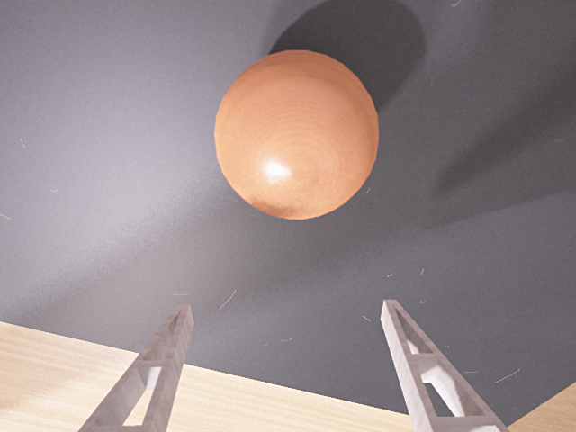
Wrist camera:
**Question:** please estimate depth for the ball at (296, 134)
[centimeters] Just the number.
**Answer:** 7.1

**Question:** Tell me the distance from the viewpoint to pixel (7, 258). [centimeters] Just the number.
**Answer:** 14.5

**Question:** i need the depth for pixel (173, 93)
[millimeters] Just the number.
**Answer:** 106

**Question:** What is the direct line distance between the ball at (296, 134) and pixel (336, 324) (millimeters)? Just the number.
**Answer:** 119

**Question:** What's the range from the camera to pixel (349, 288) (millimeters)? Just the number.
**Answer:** 152

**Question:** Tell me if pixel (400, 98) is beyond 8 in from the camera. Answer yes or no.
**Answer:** no

